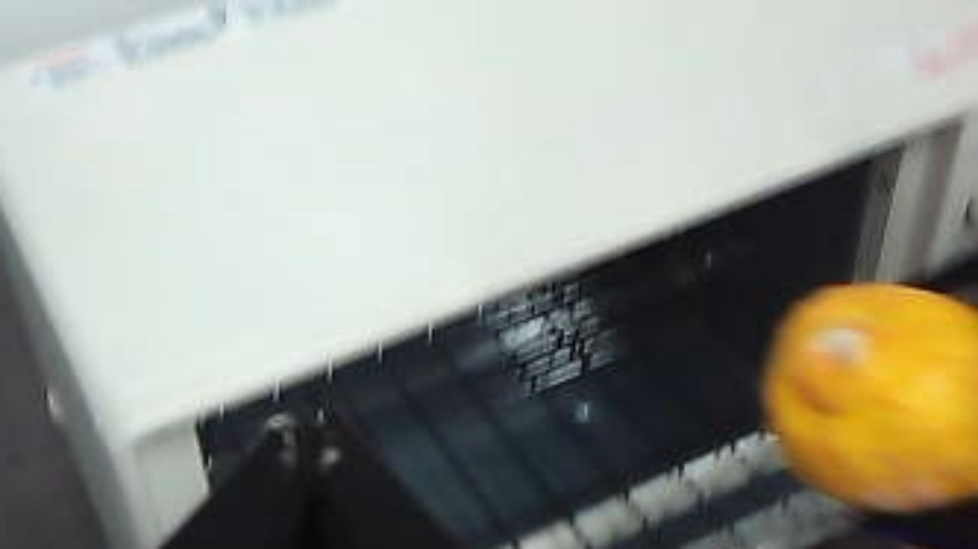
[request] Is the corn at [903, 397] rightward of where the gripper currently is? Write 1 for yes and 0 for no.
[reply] 1
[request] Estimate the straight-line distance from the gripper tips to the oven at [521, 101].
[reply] Something like 35.0 centimeters.
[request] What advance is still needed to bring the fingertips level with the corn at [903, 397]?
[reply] Estimated 10.4 centimeters.
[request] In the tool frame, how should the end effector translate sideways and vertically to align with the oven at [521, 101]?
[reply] The in-plane displacement from the gripper axis to the oven at [521, 101] amounts to 7.2 centimeters to the right and 6.1 centimeters down.
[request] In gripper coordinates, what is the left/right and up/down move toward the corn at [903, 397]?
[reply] It's 10.4 centimeters to the right and 4.6 centimeters down in the gripper's frame.
